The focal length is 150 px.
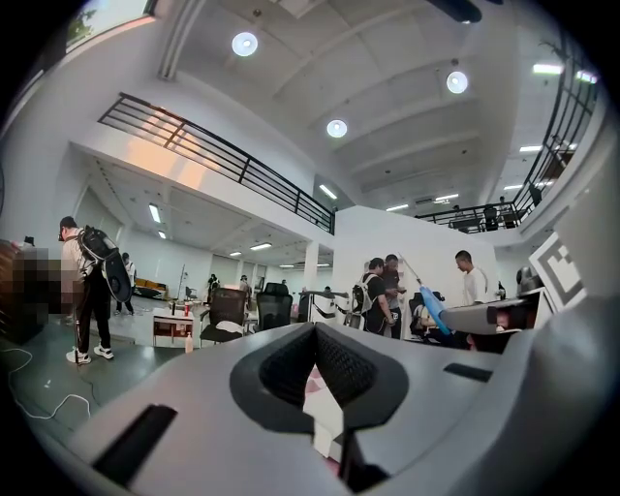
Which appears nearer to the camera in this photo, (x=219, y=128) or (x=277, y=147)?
(x=219, y=128)

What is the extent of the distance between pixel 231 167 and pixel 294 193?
5.271 feet

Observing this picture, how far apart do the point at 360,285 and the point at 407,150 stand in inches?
218.65

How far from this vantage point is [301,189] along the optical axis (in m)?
4.010

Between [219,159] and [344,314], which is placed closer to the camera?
[219,159]

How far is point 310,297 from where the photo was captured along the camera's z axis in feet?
9.029

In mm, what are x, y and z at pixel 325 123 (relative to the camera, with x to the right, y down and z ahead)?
(420, -4154, 3895)

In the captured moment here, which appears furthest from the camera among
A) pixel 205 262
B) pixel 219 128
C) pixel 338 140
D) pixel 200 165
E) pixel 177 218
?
pixel 205 262

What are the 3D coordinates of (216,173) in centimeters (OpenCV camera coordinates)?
(-161.8, -130.8, 206.9)

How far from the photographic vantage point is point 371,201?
280.08 inches

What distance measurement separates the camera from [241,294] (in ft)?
6.461

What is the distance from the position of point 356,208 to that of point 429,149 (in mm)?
3895

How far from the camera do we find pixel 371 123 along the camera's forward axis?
12.056ft

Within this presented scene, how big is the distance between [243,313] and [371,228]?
3440 millimetres

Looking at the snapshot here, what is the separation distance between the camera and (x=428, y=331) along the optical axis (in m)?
1.930

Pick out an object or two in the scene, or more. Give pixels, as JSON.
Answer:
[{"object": "scissors", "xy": [433, 307]}]

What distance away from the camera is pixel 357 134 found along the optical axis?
4125 millimetres

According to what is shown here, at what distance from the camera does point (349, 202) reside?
605.7 centimetres
